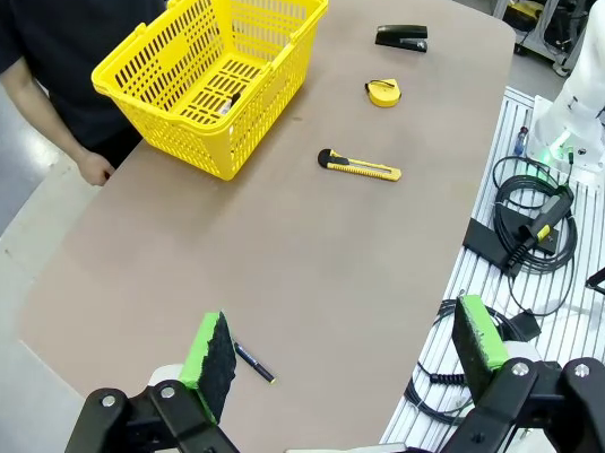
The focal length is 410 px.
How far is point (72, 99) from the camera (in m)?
0.751
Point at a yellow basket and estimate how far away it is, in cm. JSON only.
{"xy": [235, 34], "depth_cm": 79.6}
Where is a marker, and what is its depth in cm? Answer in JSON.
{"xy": [248, 359], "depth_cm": 52.7}
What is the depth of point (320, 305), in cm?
57.9
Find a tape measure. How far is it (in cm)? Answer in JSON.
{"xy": [383, 94], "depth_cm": 76.9}
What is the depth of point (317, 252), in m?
0.622
